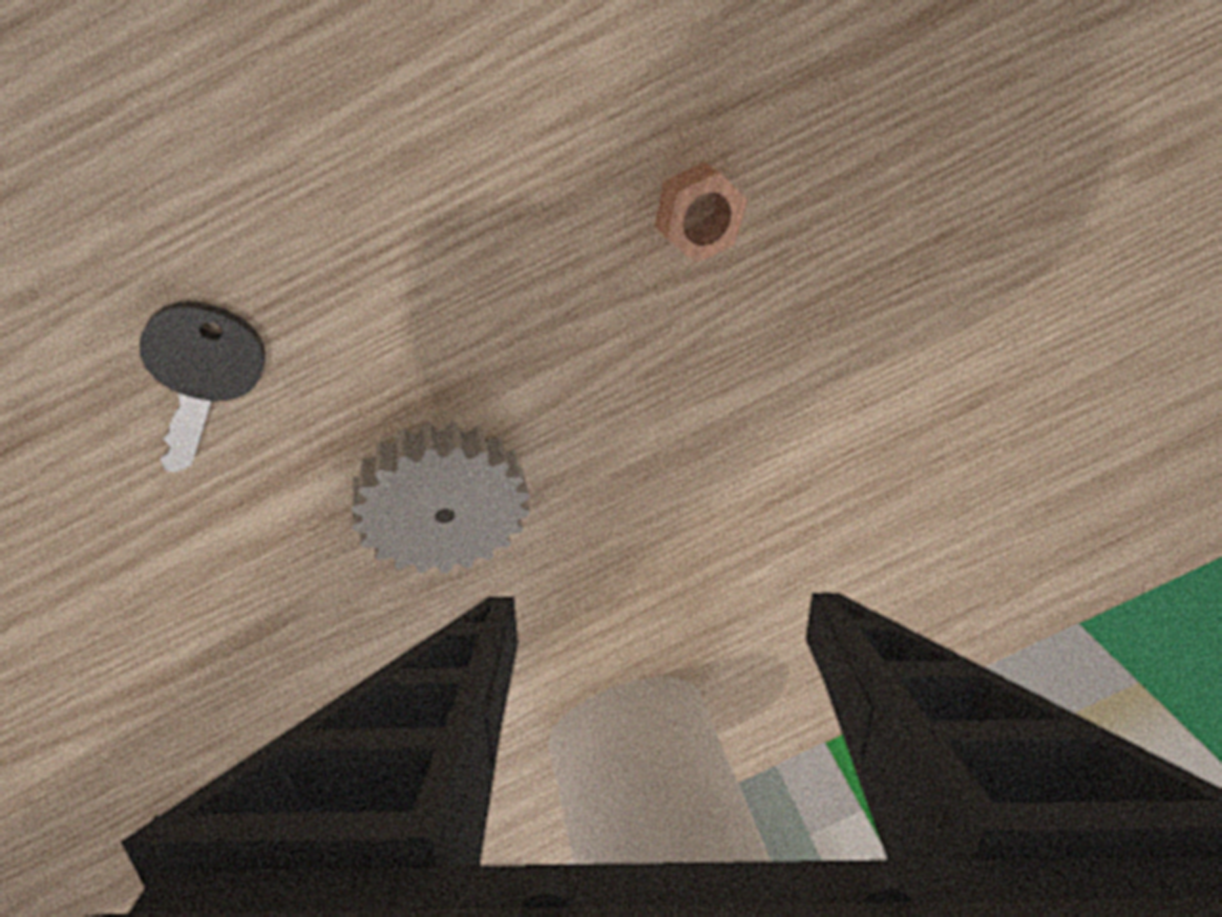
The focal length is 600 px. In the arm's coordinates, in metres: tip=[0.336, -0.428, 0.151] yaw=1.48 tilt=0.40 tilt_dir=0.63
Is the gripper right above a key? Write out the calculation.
Key: pixel (199, 367)
Going straight down, the gripper lands at: (586, 436)
Error right in the image ~ -0.079 m
Error up in the image ~ 0.038 m
Image right, in the arm's axes = (cos(yaw), sin(yaw)) = (cos(1.48), sin(1.48)) = (0.091, 0.996)
Image up, in the arm's axes = (-sin(yaw), cos(yaw)) = (-0.996, 0.091)
Move = error right * image right + error up * image up = -0.079 * (0.091, 0.996) + 0.038 * (-0.996, 0.091) = (-0.045, -0.075) m
Goal = tip + move = (0.336, -0.428) + (-0.045, -0.075) = (0.291, -0.503) m
Length of the move = sqrt((-0.045)**2 + (-0.075)**2) = 0.087 m
Lined up (within 0.02 m)? 0.087 >= 0.02, so no
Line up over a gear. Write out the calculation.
Gear: pixel (432, 484)
Going straight down, the gripper lands at: (586, 436)
Error right in the image ~ -0.041 m
Error up in the image ~ 0.002 m
Image right, in the arm's axes = (cos(yaw), sin(yaw)) = (cos(1.48), sin(1.48)) = (0.091, 0.996)
Image up, in the arm's axes = (-sin(yaw), cos(yaw)) = (-0.996, 0.091)
Move = error right * image right + error up * image up = -0.041 * (0.091, 0.996) + 0.002 * (-0.996, 0.091) = (-0.006, -0.041) m
Goal = tip + move = (0.336, -0.428) + (-0.006, -0.041) = (0.330, -0.469) m
Length of the move = sqrt((-0.006)**2 + (-0.041)**2) = 0.041 m
Already lined up (within 0.02 m)? 0.041 >= 0.02, so no
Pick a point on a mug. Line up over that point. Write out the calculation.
Mug: pixel (650, 780)
Going straight down, the gripper lands at: (586, 436)
Error right in the image ~ 0.011 m
Error up in the image ~ -0.140 m
Image right, in the arm's axes = (cos(yaw), sin(yaw)) = (cos(1.48), sin(1.48)) = (0.091, 0.996)
Image up, in the arm's axes = (-sin(yaw), cos(yaw)) = (-0.996, 0.091)
Move = error right * image right + error up * image up = 0.011 * (0.091, 0.996) + (-0.140) * (-0.996, 0.091) = (0.140, -0.002) m
Goal = tip + move = (0.336, -0.428) + (0.140, -0.002) = (0.476, -0.430) m
Length of the move = sqrt(0.140**2 + (-0.002)**2) = 0.140 m
Already lined up (within 0.02 m)? 0.140 >= 0.02, so no
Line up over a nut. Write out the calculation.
Nut: pixel (718, 220)
Going straight down, the gripper lands at: (586, 436)
Error right in the image ~ 0.031 m
Error up in the image ~ 0.056 m
Image right, in the arm's axes = (cos(yaw), sin(yaw)) = (cos(1.48), sin(1.48)) = (0.091, 0.996)
Image up, in the arm's axes = (-sin(yaw), cos(yaw)) = (-0.996, 0.091)
Move = error right * image right + error up * image up = 0.031 * (0.091, 0.996) + 0.056 * (-0.996, 0.091) = (-0.053, 0.036) m
Goal = tip + move = (0.336, -0.428) + (-0.053, 0.036) = (0.283, -0.392) m
Length of the move = sqrt((-0.053)**2 + 0.036**2) = 0.064 m
Already lined up (within 0.02 m)? 0.064 >= 0.02, so no
